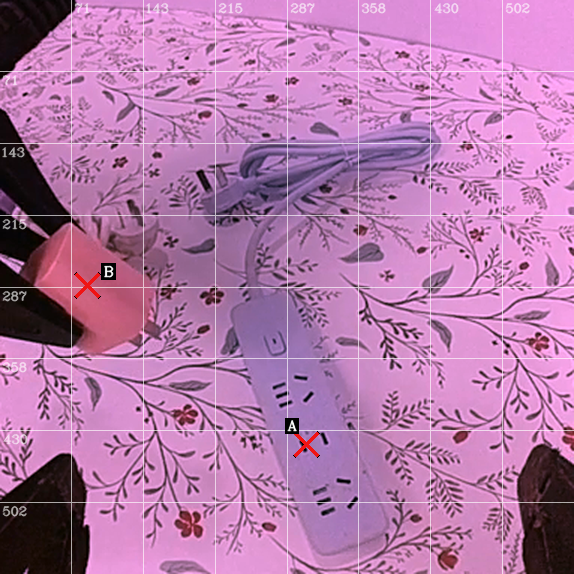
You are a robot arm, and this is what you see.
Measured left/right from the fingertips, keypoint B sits 72 mm left.
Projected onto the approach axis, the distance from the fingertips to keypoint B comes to 79 mm.
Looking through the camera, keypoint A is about 273 mm away.
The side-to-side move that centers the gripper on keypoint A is 6 mm right.
